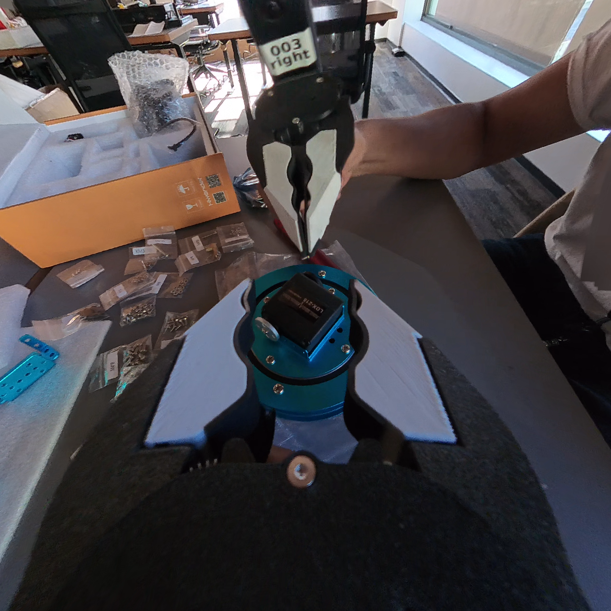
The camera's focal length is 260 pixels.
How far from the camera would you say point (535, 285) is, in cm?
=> Point (535, 285) is at a depth of 46.5 cm.
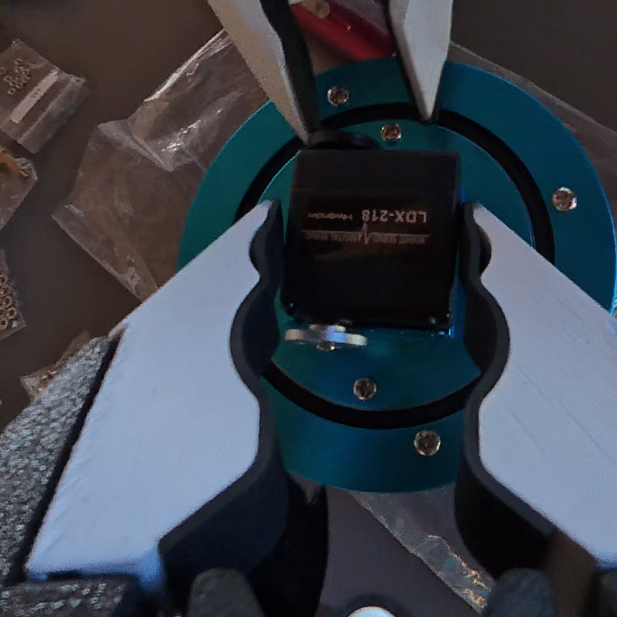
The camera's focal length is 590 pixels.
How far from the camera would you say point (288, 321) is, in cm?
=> Point (288, 321) is at a depth of 15.6 cm.
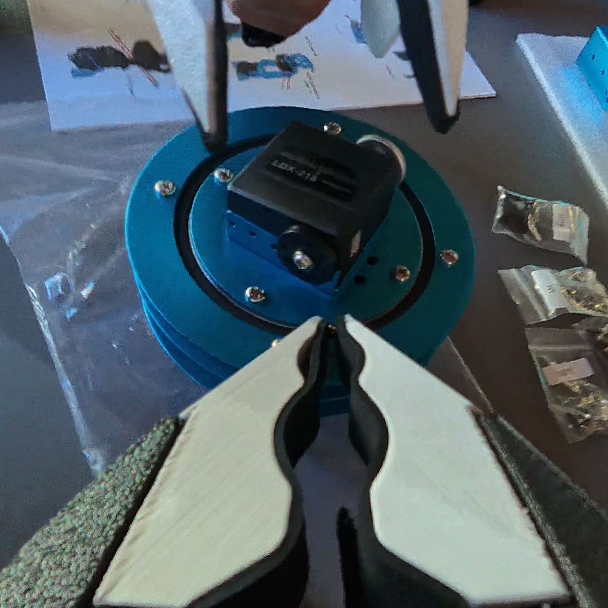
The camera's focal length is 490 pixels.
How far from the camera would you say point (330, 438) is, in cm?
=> Point (330, 438) is at a depth of 21.1 cm.
